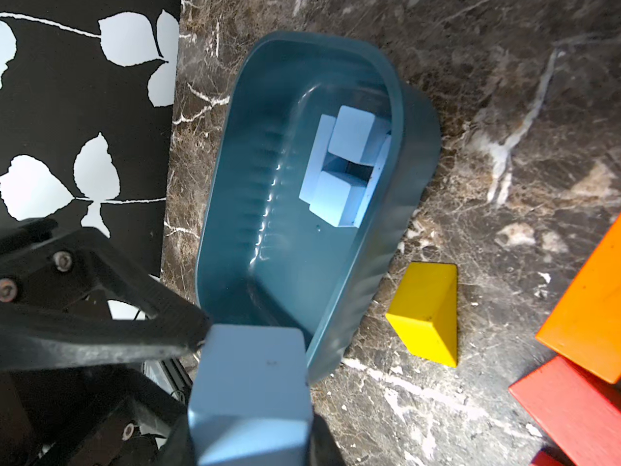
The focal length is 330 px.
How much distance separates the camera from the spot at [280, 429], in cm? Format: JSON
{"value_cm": 7.8}
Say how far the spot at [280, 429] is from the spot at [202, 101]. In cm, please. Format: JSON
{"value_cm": 44.1}
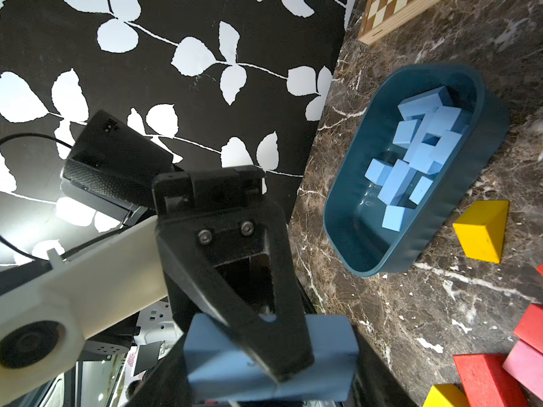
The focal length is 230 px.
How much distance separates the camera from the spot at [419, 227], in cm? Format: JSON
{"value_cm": 25.5}
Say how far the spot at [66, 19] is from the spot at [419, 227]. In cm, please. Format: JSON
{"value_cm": 77.5}
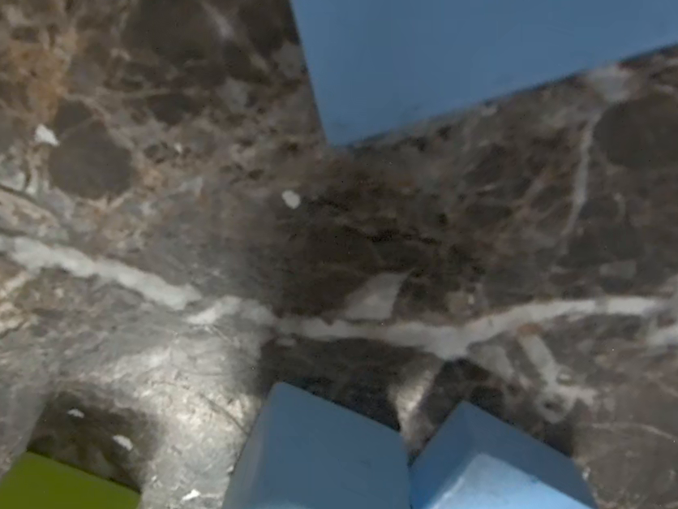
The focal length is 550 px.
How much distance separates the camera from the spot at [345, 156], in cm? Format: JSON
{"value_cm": 9.9}
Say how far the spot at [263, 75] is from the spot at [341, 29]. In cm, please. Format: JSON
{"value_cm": 2.1}
